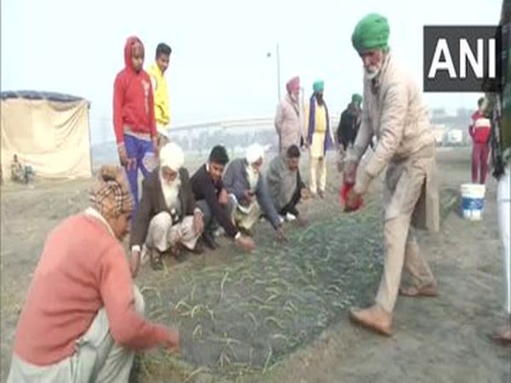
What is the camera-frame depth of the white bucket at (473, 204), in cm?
601.2
